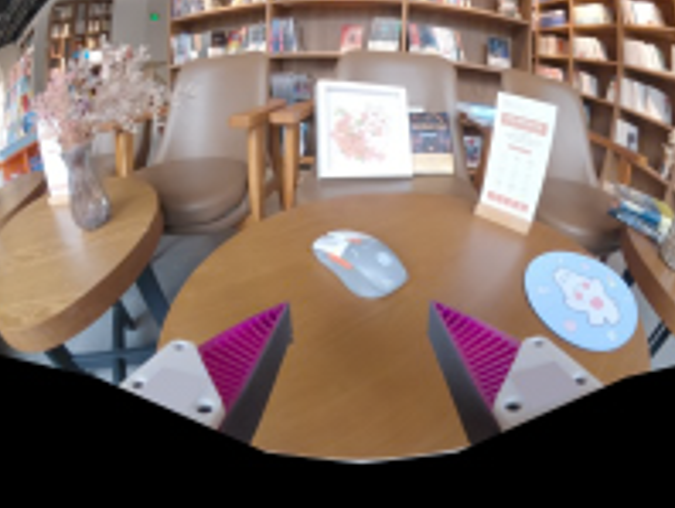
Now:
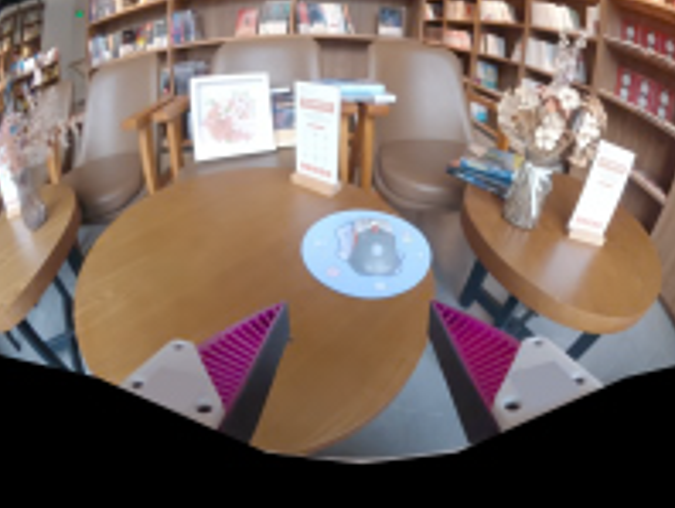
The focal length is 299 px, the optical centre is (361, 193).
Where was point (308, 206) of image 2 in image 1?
[504, 244]
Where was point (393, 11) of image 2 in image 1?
[501, 42]
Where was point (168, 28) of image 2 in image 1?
[266, 35]
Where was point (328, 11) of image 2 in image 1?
[441, 36]
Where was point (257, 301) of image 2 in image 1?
hidden
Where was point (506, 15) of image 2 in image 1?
[598, 52]
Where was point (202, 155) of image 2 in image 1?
[328, 171]
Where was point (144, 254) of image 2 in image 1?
[297, 297]
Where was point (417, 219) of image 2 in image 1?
hidden
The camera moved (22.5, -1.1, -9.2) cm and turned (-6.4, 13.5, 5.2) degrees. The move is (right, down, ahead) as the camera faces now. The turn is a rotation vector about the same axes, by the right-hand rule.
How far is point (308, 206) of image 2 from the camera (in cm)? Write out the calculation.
Same point in image 1: (504, 244)
Lens distortion: too large to triangulate
Depth ≈ 55.5 cm
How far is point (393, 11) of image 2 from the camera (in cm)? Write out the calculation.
Same point in image 1: (501, 42)
Lens distortion: too large to triangulate
Depth ≈ 185.0 cm
